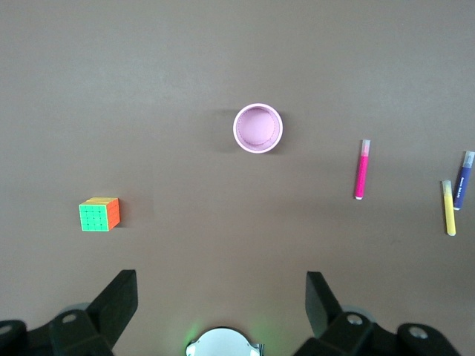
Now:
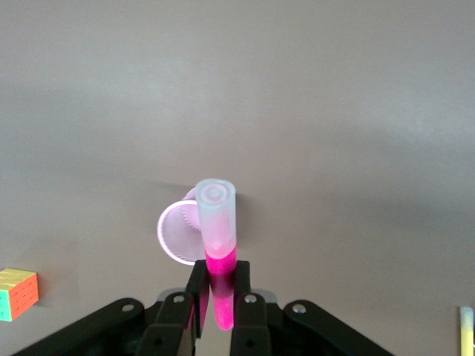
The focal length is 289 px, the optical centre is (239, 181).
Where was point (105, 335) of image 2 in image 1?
on the gripper
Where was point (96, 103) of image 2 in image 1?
[168, 51]
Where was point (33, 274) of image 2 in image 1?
[116, 198]
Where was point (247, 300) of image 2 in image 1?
on the gripper
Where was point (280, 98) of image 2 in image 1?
[305, 36]
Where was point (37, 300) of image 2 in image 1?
[119, 221]
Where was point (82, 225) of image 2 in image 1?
[156, 152]
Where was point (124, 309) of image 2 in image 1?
on the gripper
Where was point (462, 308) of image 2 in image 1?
[443, 181]
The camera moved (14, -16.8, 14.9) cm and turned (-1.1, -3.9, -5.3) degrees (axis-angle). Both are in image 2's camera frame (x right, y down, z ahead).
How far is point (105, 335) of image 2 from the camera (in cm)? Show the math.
Match in image 1: it moves with the camera, so can't triangulate
Depth: about 9.8 cm
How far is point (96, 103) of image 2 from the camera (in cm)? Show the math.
Match in image 1: (168, 51)
Lens distortion: small
With the camera's turn undone = (168, 51) rotated by (1.1, 3.9, 5.3) degrees = (200, 41)
Disparity in x = 200 - 96 = 104 px
Pixels from centre = 200 - 239 = -39 px
Depth = (focal length * move right - pixels from centre * move ahead) / disparity = (289 * 14 - (-39) * 14.9) / 104 = (4046 - (-581.1)) / 104 = 4627.1 / 104 = 44.5 cm
